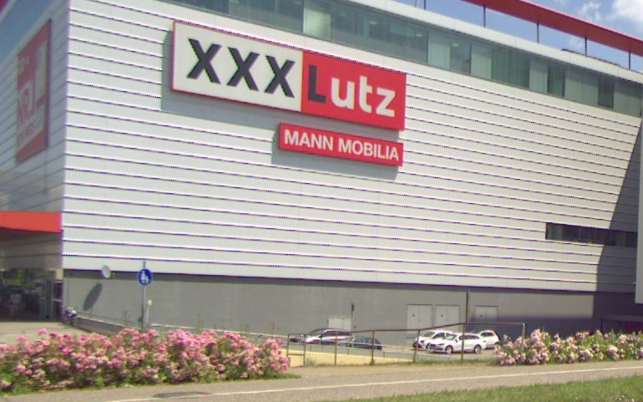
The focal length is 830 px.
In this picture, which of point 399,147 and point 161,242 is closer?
point 161,242

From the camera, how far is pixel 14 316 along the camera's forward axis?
62.0 m

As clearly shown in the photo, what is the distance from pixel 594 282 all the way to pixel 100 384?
228ft

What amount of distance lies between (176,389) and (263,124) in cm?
4983

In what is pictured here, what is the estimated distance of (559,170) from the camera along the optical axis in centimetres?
7444

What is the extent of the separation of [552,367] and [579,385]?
3.91 meters

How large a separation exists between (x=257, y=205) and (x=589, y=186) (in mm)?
33368

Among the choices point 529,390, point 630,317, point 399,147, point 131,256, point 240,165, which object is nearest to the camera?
point 529,390

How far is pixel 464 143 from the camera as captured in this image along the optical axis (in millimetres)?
69496

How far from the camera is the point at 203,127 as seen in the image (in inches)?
2340

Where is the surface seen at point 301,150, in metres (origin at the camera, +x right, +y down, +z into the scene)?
(-1.30, -3.47, 62.56)

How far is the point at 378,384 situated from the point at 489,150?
60039 millimetres

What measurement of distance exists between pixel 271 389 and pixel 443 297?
5686cm

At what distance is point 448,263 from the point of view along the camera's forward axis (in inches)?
2677

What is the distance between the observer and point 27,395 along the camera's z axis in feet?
38.7

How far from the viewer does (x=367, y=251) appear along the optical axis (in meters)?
64.6

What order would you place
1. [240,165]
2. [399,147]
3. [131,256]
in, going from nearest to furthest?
[131,256]
[240,165]
[399,147]

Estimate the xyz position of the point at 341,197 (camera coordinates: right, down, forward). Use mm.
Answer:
(1689, -215, 63894)

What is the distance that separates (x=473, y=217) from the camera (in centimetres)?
6952

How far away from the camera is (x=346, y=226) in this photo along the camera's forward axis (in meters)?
63.9

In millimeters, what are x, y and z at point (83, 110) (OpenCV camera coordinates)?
(-14199, -5141, 56043)

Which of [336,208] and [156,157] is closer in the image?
[156,157]

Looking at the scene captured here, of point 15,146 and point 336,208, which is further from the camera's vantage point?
point 15,146
